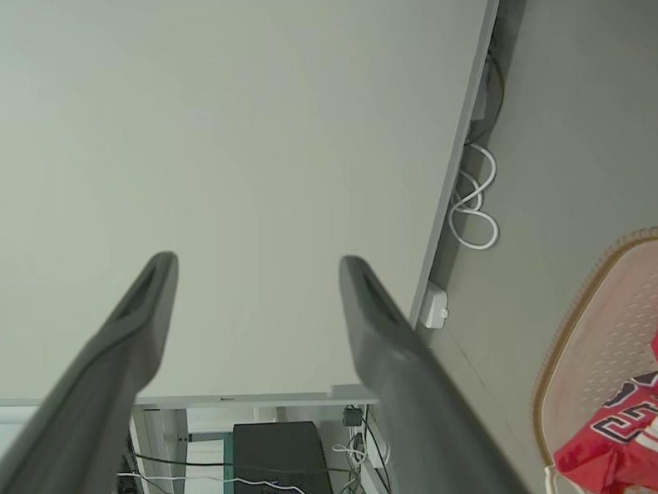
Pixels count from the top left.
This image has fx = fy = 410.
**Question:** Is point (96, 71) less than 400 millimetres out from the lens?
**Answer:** No

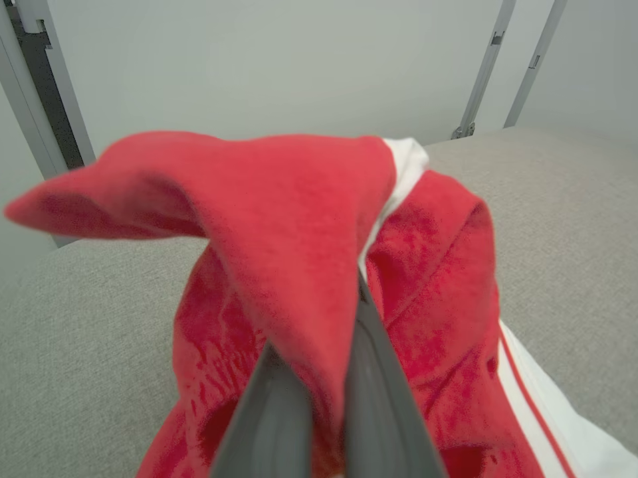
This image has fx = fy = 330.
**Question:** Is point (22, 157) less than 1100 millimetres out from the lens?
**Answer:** Yes

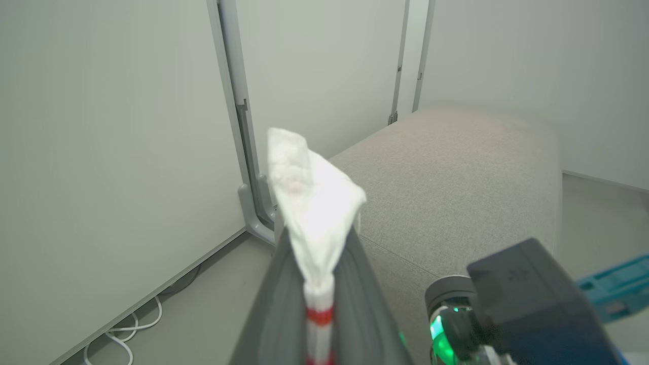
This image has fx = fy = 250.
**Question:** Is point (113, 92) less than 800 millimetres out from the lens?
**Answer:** Yes

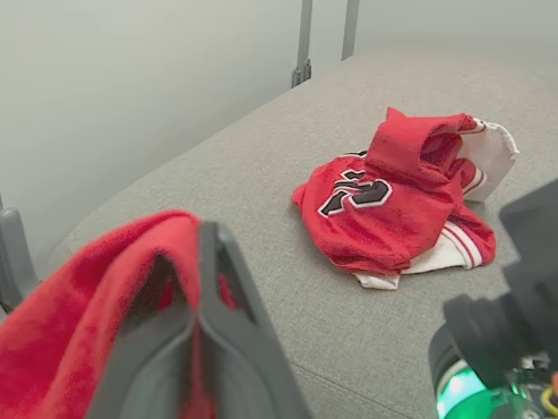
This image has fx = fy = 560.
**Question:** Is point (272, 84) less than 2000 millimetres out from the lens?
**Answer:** Yes

